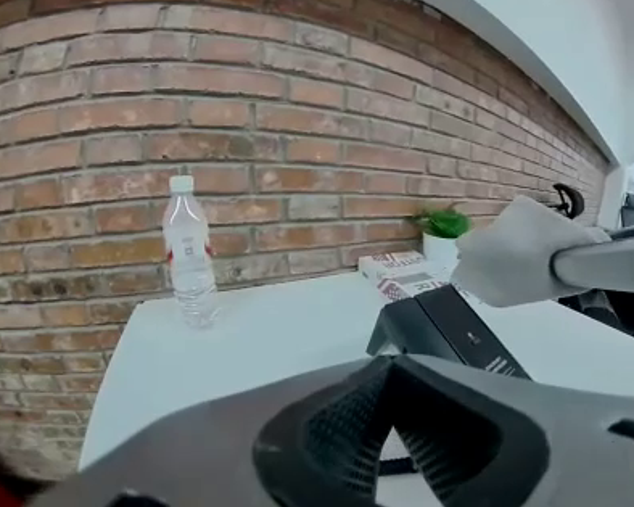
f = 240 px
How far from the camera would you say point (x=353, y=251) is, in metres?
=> 0.582 metres
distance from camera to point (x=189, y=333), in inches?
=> 15.0 inches
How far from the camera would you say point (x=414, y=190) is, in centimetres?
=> 58.2 centimetres
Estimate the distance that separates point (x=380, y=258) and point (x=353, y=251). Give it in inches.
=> 2.8 inches
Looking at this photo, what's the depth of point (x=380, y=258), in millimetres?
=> 582 millimetres
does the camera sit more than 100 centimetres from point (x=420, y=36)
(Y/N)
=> N
